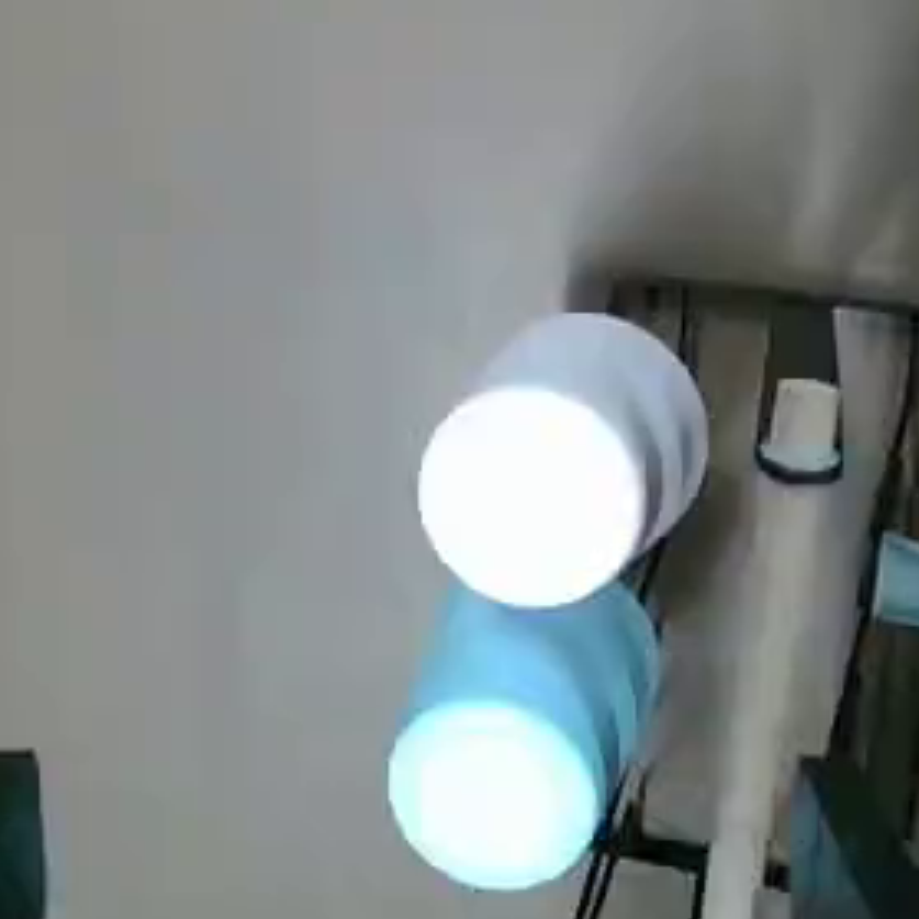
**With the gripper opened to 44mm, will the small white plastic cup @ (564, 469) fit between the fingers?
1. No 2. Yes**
1

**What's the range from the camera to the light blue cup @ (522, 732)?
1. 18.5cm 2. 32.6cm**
2

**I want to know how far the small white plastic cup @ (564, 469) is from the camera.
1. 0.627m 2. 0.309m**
2

